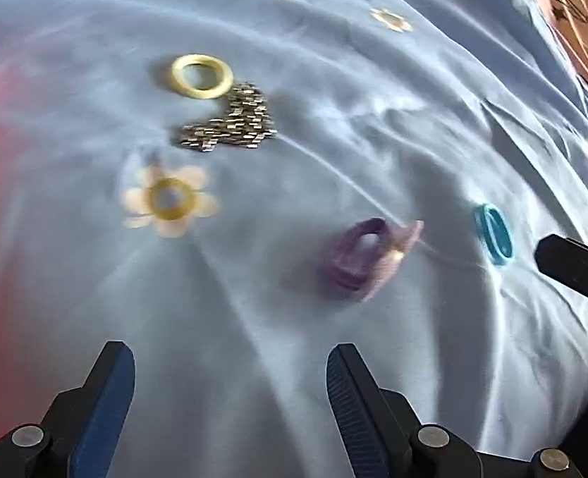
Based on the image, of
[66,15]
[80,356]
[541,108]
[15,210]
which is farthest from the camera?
[541,108]

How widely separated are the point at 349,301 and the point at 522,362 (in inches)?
4.63

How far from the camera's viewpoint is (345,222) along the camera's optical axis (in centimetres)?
22.8

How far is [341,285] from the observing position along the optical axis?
0.196 metres

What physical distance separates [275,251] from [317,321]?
1.55 inches

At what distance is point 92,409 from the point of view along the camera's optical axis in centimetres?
7.9

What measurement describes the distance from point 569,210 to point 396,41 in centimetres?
20.4

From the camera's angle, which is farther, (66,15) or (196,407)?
(66,15)

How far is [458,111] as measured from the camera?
1.095ft

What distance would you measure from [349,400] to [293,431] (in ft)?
0.217

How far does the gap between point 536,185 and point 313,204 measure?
21.1 cm

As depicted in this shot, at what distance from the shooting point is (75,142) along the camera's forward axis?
0.674 ft

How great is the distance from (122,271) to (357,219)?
12.4cm

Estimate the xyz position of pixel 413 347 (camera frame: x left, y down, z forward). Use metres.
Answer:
(-0.057, 0.050, 0.193)

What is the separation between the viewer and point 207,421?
14.3cm

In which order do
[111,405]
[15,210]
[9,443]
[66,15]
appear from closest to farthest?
[9,443], [111,405], [15,210], [66,15]

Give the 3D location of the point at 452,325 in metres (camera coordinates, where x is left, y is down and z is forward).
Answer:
(-0.082, 0.043, 0.208)

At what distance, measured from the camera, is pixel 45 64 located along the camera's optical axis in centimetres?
22.8

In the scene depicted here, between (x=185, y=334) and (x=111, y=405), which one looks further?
(x=185, y=334)

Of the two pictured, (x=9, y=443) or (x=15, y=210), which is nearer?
(x=9, y=443)

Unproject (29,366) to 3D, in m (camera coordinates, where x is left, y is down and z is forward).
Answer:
(0.097, 0.048, 0.136)

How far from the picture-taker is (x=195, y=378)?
6.00 inches

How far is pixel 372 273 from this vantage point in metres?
0.190
